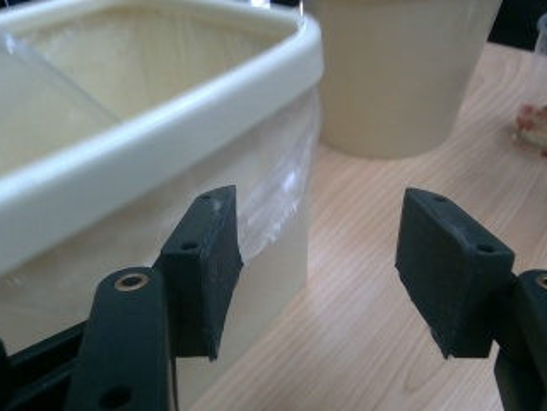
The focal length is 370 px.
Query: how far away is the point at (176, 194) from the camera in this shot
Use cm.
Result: 11.3 centimeters
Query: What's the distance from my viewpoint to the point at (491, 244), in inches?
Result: 2.8 inches
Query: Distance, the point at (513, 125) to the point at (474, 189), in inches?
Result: 4.0 inches
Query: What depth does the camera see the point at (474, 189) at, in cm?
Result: 27.2 centimeters
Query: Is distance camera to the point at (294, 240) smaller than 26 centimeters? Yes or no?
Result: Yes
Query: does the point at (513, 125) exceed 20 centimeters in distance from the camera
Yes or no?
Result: Yes
